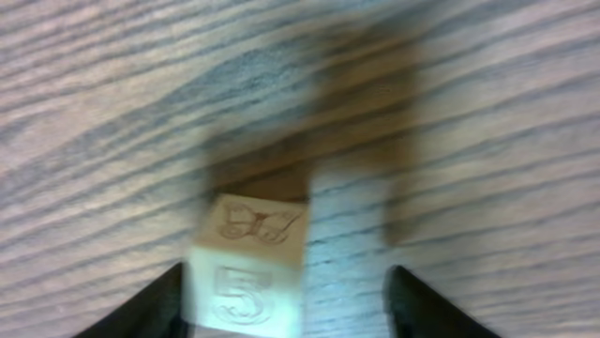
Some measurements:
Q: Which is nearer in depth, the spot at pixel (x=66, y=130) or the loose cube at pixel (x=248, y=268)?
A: the loose cube at pixel (x=248, y=268)
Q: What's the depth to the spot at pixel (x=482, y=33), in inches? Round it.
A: about 3 inches
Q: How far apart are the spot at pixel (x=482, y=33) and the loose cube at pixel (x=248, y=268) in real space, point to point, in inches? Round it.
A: about 3 inches
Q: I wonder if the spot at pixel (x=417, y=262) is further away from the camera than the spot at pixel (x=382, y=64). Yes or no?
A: yes
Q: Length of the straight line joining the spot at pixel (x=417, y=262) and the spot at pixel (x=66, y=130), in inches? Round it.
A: about 5 inches
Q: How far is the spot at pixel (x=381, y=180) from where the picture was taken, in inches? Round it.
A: about 4 inches
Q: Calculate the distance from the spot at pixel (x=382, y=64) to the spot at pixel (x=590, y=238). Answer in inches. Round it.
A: about 3 inches
